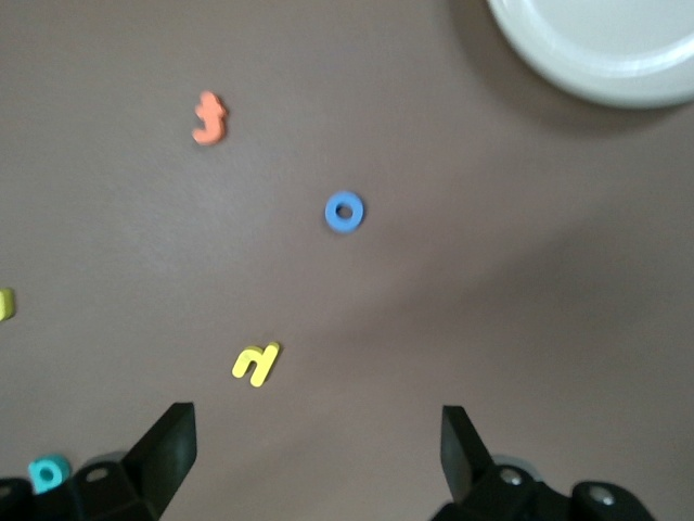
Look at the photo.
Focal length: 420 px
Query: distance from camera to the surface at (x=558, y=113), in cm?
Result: ~26.2 cm
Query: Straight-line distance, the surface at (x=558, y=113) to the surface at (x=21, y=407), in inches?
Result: ~17.2 in
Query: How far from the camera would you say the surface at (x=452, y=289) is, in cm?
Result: ~28.5 cm
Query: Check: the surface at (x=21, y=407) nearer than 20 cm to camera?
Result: no
